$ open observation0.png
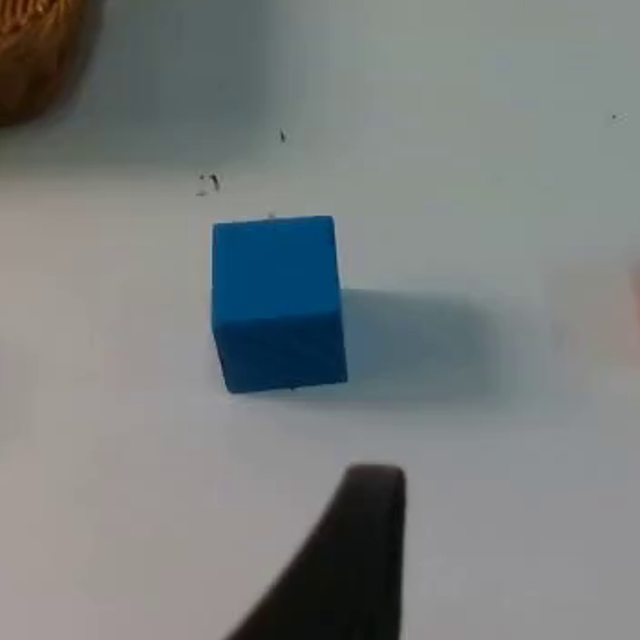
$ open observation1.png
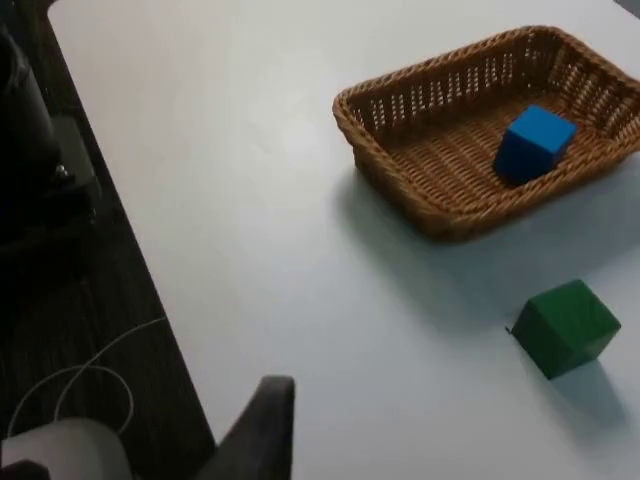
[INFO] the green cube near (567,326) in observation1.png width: 3 inches
